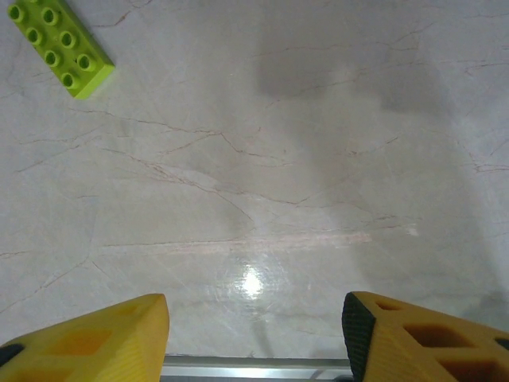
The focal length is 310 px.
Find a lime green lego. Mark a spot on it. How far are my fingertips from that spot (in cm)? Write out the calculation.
Where the fingertips would meet: at (255, 310), depth ~ 9.3 cm
Lime green lego: at (48, 23), depth ~ 17.8 cm
Ahead = object depth - fingertip depth = 17.8 - 9.3 = 8.5 cm
Right of the fingertips ~ -11.8 cm
Down from the fingertips ~ -13.2 cm
Total distance = sqrt(ahead**2 + right**2 + down**2) = sqrt(8.5**2 + (-11.8)**2 + (-13.2)**2) = 19.6 cm
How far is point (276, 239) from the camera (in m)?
0.199
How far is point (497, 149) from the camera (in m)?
0.162
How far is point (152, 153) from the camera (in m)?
0.201
